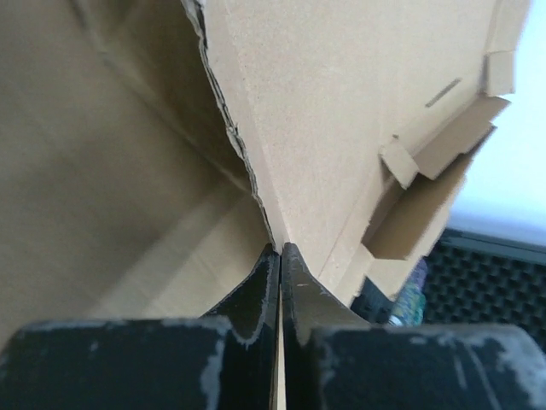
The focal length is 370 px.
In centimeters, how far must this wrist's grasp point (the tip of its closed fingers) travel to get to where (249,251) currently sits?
3.8

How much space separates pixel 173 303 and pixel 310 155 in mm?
101

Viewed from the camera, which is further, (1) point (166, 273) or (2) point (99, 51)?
(1) point (166, 273)

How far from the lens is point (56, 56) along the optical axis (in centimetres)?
9.5

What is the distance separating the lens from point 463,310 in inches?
19.96

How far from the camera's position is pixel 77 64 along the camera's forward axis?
0.324ft

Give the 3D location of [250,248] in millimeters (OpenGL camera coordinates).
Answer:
(-11, -22, -184)

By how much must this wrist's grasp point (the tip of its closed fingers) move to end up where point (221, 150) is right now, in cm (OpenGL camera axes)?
(-2.4, 4.1, -0.4)

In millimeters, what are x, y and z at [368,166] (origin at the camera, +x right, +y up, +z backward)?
(68, 27, -260)

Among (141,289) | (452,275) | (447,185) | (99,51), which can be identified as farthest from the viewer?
(452,275)

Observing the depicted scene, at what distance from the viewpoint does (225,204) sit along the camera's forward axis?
0.16 metres

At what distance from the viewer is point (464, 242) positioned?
47.7 centimetres

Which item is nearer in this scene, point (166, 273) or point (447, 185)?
point (166, 273)

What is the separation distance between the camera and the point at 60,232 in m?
0.10

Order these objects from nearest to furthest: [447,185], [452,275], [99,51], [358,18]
[99,51]
[358,18]
[447,185]
[452,275]

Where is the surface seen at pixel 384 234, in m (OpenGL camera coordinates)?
(0.093, -0.025, -0.304)

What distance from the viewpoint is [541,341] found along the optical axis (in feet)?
1.53

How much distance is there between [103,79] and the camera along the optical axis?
105 millimetres

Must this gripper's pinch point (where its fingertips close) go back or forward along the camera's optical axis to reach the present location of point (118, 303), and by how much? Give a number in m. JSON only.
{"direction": "back", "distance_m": 0.024}

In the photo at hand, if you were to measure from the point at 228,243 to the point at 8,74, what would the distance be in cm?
10.3

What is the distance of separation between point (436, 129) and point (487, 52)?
9.1 centimetres

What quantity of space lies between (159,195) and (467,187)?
429mm

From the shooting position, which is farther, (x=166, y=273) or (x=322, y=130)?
(x=322, y=130)

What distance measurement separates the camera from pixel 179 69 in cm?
12.6

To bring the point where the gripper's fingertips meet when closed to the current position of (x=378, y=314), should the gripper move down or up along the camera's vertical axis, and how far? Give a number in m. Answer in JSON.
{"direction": "down", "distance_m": 0.088}

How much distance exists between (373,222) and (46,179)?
25.0 cm

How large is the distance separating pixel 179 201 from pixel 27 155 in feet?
0.18
